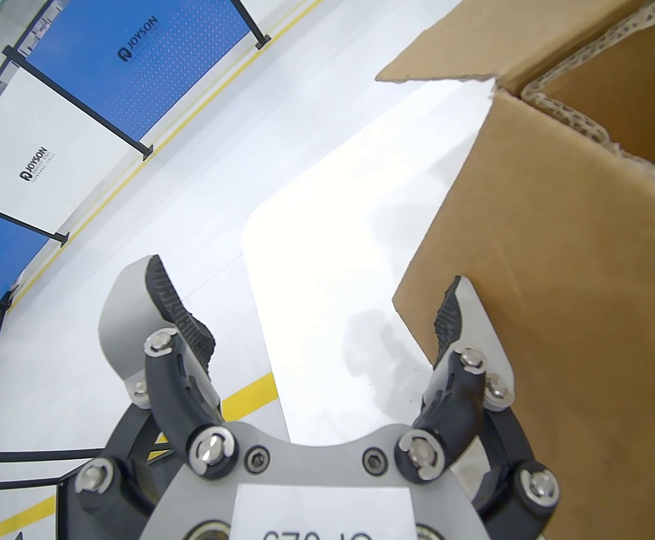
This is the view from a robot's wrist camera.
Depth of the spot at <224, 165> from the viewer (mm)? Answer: 1773mm.
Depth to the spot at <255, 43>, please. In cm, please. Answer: 216.8cm.
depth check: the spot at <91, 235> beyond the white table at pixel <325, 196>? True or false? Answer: True.
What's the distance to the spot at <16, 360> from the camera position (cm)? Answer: 225.0cm.
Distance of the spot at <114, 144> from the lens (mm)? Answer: 2315mm.
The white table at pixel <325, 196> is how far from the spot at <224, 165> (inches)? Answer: 55.6in.
